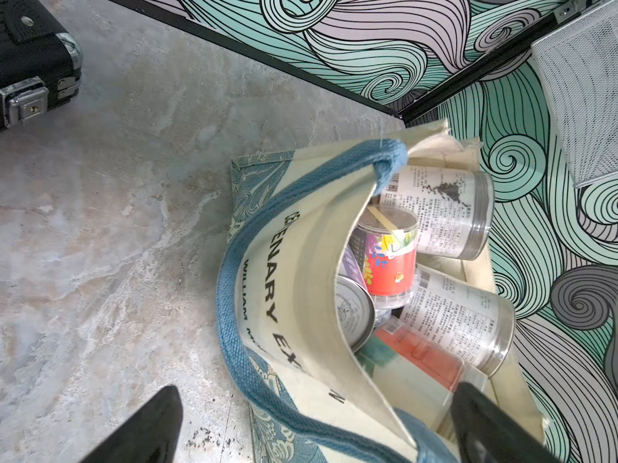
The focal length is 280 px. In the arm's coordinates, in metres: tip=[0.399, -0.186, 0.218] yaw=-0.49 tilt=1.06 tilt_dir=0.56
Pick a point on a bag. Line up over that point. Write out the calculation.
Bag: at (328, 425)
Spot straight below the gripper: (156, 372)
Gap right in the picture ~ 0.062 m
Gap up in the picture ~ -0.025 m
Picture right, in the arm's axes = (cos(yaw), sin(yaw)) = (cos(-0.49), sin(-0.49)) = (0.882, -0.471)
Picture up, in the arm's axes = (-sin(yaw), cos(yaw)) = (0.471, 0.882)
Move = gap right * picture right + gap up * picture up = 0.062 * (0.882, -0.471) + (-0.025) * (0.471, 0.882) = (0.043, -0.051) m
Goal = tip + move = (0.399, -0.186) + (0.043, -0.051) = (0.442, -0.237) m
Length of the move = sqrt(0.043**2 + (-0.051)**2) = 0.067 m
Already lined up (within 0.02 m)? 0.067 >= 0.02, so no
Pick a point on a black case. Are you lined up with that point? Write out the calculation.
Black case: at (2, 56)
Spot straight below the gripper: (156, 372)
Gap right in the picture ~ -0.139 m
Gap up in the picture ~ 0.175 m
Picture right, in the arm's axes = (cos(yaw), sin(yaw)) = (cos(-0.49), sin(-0.49)) = (0.882, -0.471)
Picture up, in the arm's axes = (-sin(yaw), cos(yaw)) = (0.471, 0.882)
Move = gap right * picture right + gap up * picture up = -0.139 * (0.882, -0.471) + 0.175 * (0.471, 0.882) = (-0.040, 0.220) m
Goal = tip + move = (0.399, -0.186) + (-0.040, 0.220) = (0.359, 0.034) m
Length of the move = sqrt((-0.040)**2 + 0.220**2) = 0.224 m
Lined up (within 0.02 m)? 0.224 >= 0.02, so no
